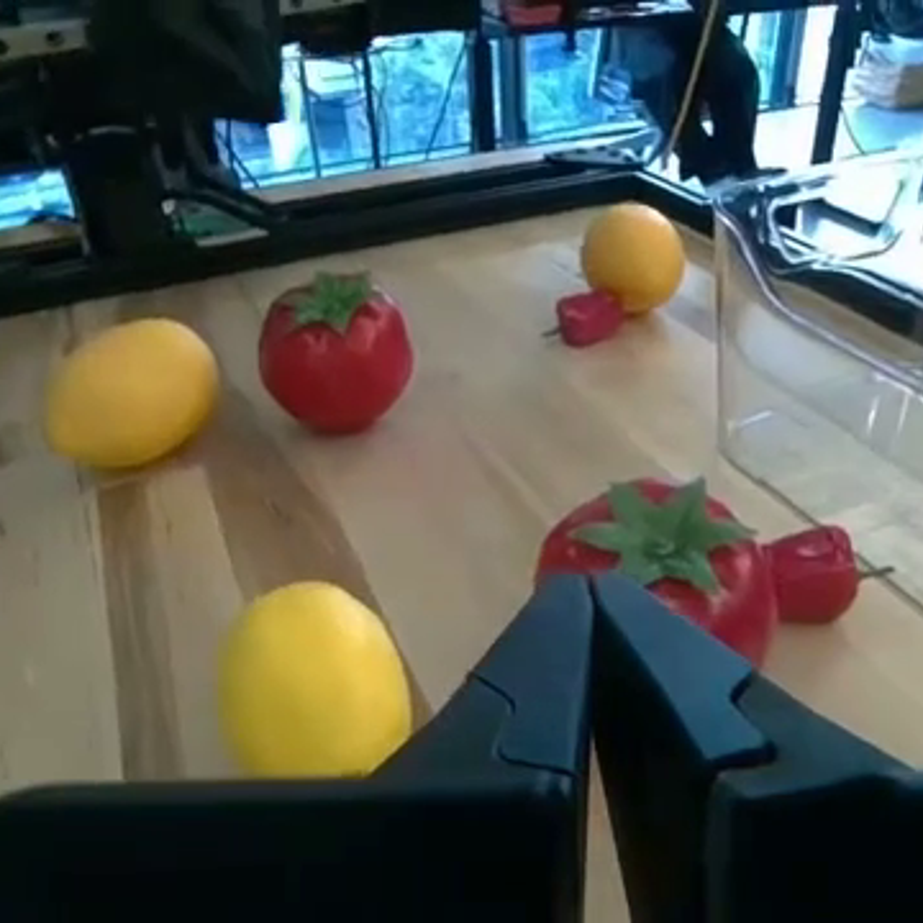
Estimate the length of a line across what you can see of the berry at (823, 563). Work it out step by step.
True size: about 2.9 cm
Endpoints: (816, 529), (836, 617)
Apparent size = sqrt((836 - 816)^2 + (617 - 529)^2) = 90 px
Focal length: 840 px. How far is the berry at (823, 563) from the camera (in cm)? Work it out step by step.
Distance = focal length * true size / apparent size = 840 * 2.9 / 90 = 27.1 cm
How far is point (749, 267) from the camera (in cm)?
31.8
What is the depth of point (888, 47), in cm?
413.0
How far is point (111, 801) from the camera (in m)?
0.035
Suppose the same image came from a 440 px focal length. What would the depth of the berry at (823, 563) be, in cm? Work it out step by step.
Distance = focal length * true size / apparent size = 440 * 2.9 / 90 = 14.2 cm
